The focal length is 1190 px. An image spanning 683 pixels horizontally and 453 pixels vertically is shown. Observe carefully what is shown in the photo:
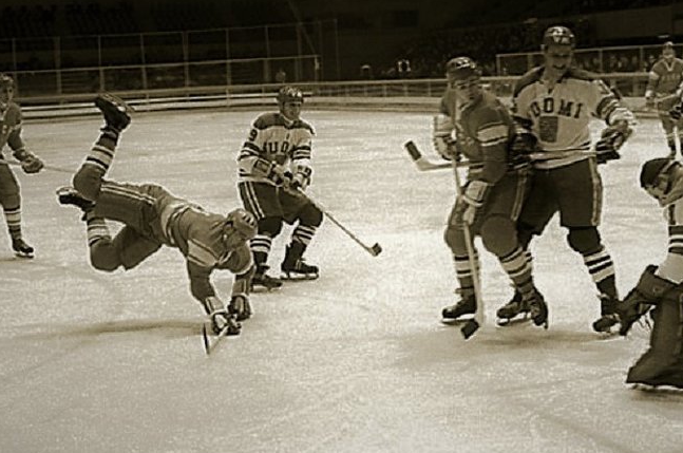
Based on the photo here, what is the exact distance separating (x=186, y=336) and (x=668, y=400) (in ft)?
8.86

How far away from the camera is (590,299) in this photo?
276 inches

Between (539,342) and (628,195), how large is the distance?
5.64 m

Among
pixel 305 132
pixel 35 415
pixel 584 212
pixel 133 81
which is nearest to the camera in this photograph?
pixel 35 415

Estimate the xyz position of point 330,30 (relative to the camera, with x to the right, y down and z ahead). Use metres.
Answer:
(-0.29, -5.32, 32.30)

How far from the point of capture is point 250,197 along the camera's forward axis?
7.87 metres

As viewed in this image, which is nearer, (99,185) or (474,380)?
(474,380)

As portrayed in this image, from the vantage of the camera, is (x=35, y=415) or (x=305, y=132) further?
(x=305, y=132)

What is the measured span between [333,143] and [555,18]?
14.0 m

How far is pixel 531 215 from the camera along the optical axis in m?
6.28

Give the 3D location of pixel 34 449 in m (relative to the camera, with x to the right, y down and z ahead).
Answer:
(-1.15, 0.83, 4.52)

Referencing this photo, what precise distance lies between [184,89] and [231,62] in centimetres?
138

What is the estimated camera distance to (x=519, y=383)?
5.22 m

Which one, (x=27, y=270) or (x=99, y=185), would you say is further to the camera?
(x=27, y=270)

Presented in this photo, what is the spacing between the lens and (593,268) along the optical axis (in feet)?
20.4

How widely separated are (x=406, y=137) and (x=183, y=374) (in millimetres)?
13749

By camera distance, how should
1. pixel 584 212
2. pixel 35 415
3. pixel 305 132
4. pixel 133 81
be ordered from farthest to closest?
pixel 133 81
pixel 305 132
pixel 584 212
pixel 35 415

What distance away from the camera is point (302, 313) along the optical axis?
699 cm

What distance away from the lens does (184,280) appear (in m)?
8.17

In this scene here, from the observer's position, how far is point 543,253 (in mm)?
8677

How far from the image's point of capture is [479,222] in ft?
20.4

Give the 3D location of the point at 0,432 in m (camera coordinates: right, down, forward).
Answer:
(-1.35, 0.81, 4.76)

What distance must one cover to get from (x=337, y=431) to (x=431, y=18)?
30857 millimetres
